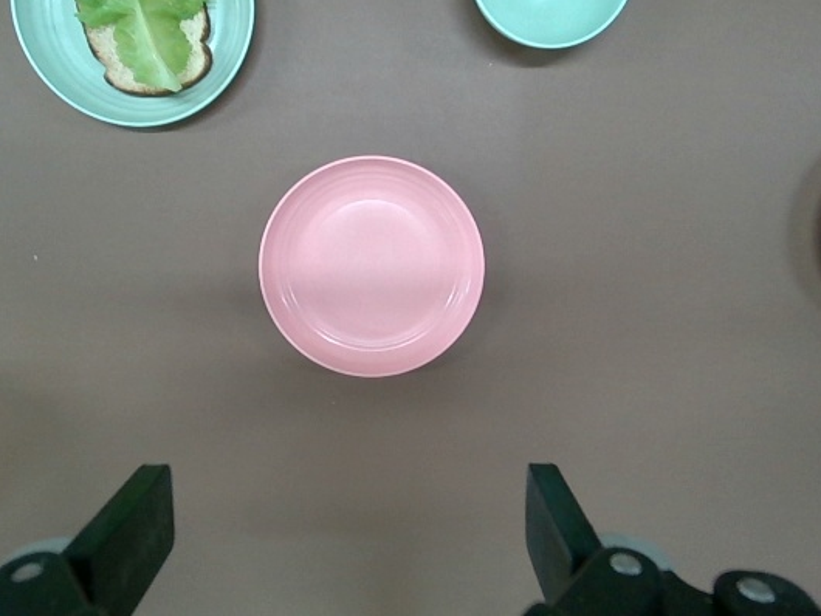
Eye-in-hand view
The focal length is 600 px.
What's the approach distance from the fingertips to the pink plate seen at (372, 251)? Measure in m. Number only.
0.390
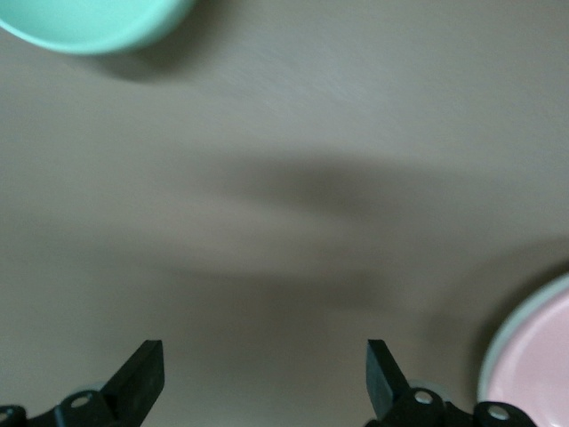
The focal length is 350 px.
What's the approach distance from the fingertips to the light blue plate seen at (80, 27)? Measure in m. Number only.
0.051
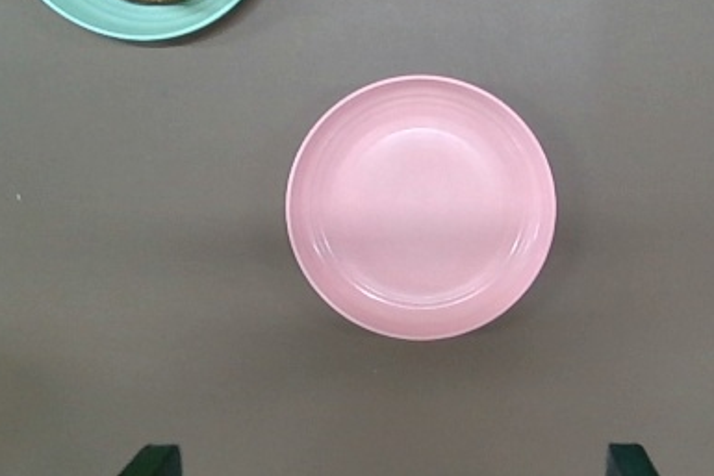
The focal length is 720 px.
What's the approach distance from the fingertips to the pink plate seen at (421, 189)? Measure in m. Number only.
0.390
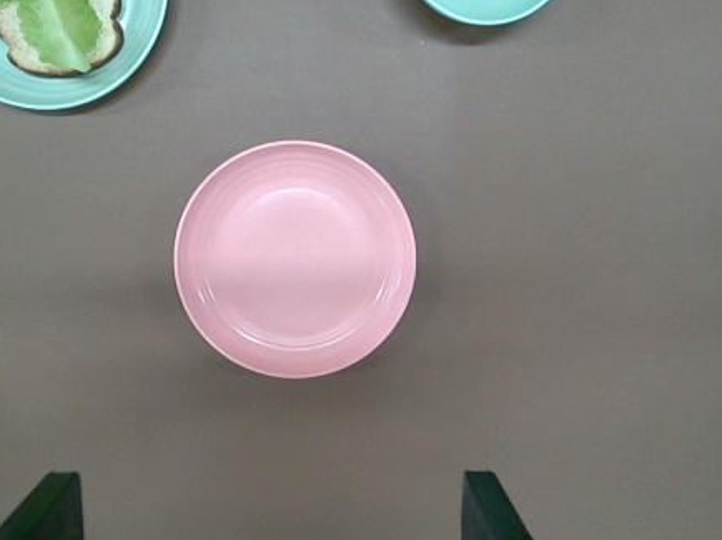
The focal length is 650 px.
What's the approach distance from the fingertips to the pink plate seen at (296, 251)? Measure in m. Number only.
0.391
